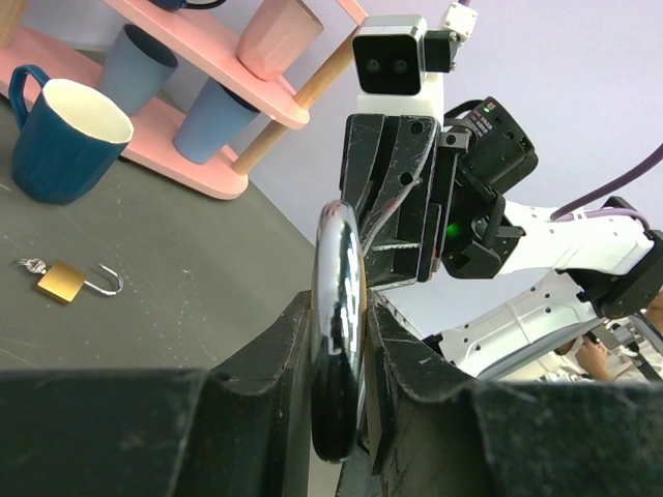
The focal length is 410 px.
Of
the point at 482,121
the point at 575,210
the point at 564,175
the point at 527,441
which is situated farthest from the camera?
the point at 564,175

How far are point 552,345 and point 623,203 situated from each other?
1.621 feet

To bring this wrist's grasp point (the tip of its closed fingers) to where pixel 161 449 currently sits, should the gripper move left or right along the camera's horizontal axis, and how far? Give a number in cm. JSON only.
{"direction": "left", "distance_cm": 1.6}

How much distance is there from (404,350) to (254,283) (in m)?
0.541

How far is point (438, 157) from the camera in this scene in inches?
10.08

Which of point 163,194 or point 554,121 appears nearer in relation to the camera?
point 163,194

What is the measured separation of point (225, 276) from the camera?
57.1 centimetres

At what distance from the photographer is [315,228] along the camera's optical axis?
2.809ft

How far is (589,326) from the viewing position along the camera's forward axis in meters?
0.829

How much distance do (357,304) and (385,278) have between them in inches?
5.10

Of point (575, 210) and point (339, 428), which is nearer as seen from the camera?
point (339, 428)

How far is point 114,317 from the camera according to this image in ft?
1.333

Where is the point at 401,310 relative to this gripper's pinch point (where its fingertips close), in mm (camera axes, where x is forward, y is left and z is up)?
(784, -148, -121)

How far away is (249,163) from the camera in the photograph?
71.8 cm

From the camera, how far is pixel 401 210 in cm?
25.0

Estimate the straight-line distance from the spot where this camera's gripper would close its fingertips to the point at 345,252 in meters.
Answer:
0.038

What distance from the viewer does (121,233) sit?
1.573ft

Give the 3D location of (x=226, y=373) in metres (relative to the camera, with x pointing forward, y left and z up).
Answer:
(0.075, 0.021, -0.023)

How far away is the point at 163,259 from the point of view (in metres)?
0.504

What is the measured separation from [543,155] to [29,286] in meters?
0.776

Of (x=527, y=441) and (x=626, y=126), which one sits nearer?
(x=527, y=441)

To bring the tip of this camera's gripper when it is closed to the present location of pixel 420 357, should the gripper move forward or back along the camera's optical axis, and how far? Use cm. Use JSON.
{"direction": "back", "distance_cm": 6.4}

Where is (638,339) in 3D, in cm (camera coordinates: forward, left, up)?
(101.6, -76.7, -22.9)

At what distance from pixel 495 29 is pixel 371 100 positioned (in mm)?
535

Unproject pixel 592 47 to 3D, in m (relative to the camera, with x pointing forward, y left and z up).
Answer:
(0.651, -0.415, 0.329)

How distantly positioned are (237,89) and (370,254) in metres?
0.399

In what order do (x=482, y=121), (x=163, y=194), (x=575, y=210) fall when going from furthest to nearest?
1. (x=163, y=194)
2. (x=575, y=210)
3. (x=482, y=121)
